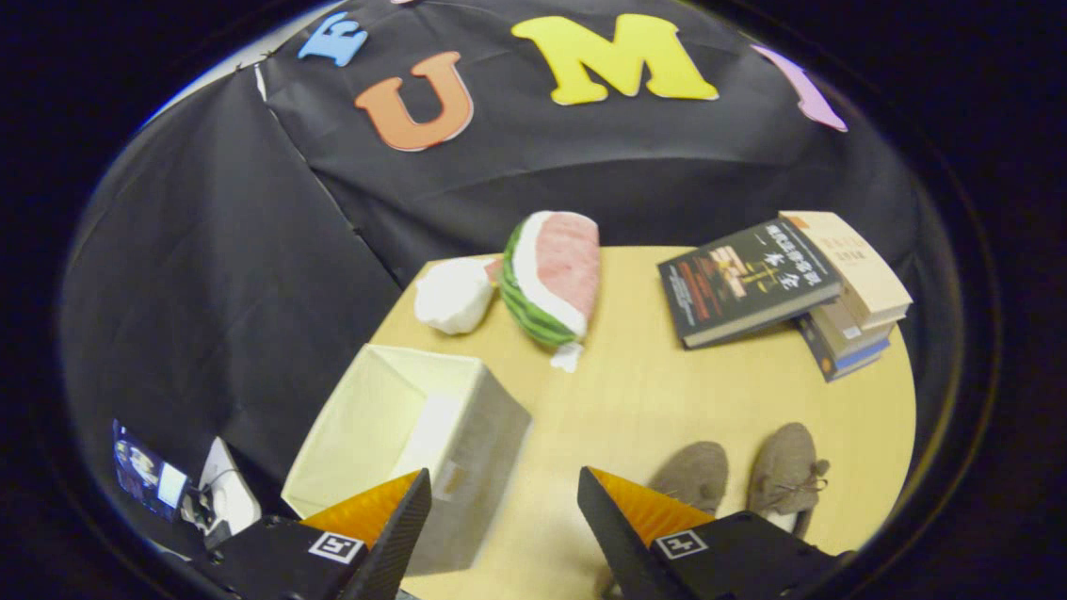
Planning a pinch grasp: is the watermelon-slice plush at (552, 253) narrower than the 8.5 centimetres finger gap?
No

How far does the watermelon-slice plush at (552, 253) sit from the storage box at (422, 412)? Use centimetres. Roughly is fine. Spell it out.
Thirty-four centimetres

